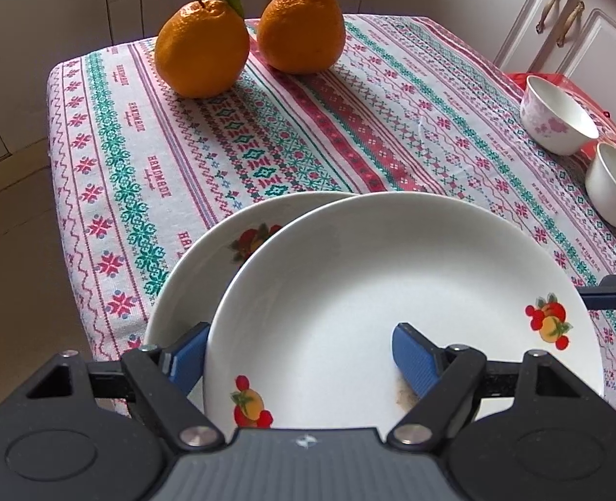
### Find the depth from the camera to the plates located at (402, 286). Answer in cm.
16.6 centimetres

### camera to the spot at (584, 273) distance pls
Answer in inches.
10.3 inches

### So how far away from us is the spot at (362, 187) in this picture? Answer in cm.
25.6 centimetres

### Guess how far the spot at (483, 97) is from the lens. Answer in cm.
38.2 centimetres

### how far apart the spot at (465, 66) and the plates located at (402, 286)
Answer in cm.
40.5 centimetres

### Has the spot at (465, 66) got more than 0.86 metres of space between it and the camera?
no

